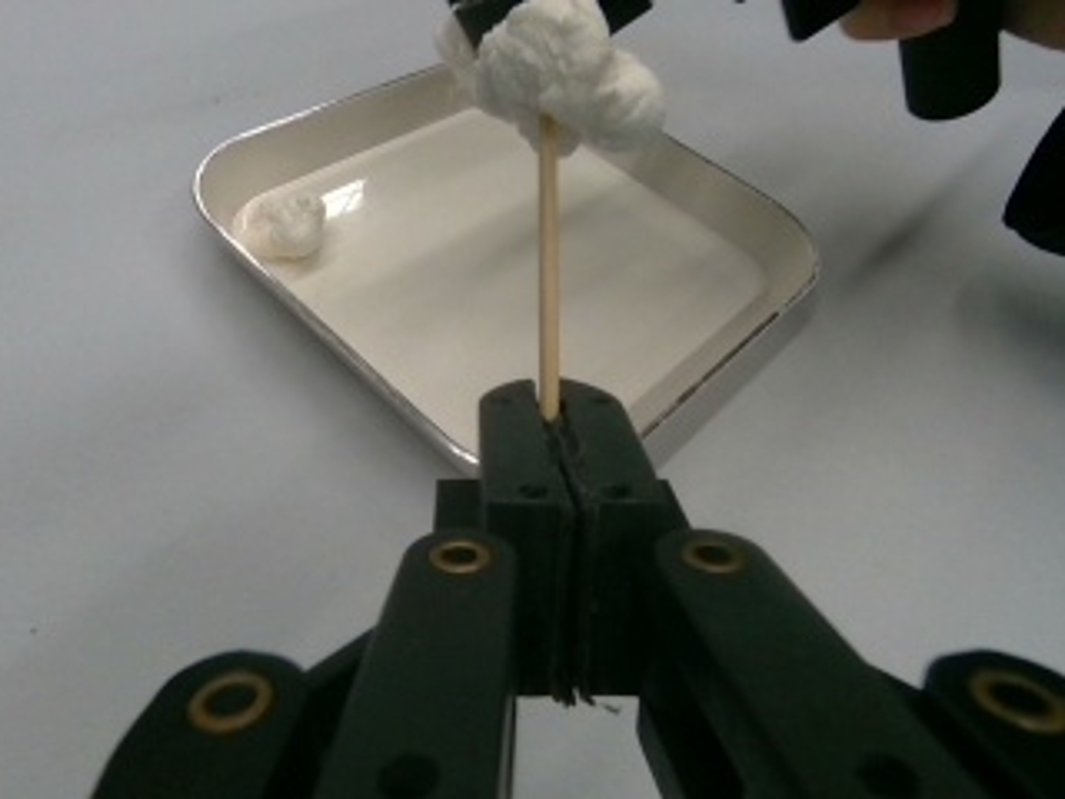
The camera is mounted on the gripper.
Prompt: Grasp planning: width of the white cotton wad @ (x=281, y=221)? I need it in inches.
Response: I'd estimate 0.7 inches.

